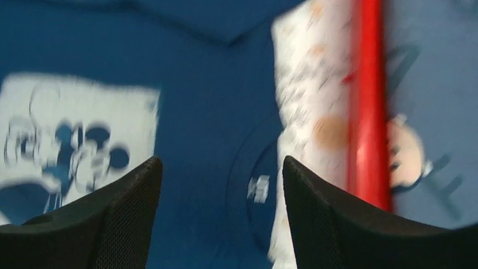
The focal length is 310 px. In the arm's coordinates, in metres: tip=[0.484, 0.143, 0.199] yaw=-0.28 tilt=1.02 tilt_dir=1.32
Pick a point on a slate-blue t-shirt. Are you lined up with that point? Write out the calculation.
Slate-blue t-shirt: at (89, 86)
Going straight down, the gripper lands at: (231, 165)
Offset right in the picture: about -0.156 m
Offset up in the picture: about 0.084 m
Picture right, in the arm's axes = (cos(yaw), sin(yaw)) = (cos(-0.28), sin(-0.28)) = (0.961, -0.276)
Picture up, in the arm's axes = (-sin(yaw), cos(yaw)) = (0.276, 0.961)
Move = offset right * picture right + offset up * picture up = -0.156 * (0.961, -0.276) + 0.084 * (0.276, 0.961) = (-0.127, 0.124) m
New position = tip + move = (0.484, 0.143) + (-0.127, 0.124) = (0.357, 0.267) m
Distance to move = sqrt((-0.127)^2 + 0.124^2) = 0.177 m
Lined up (within 0.02 m)? 0.177 >= 0.02, so no
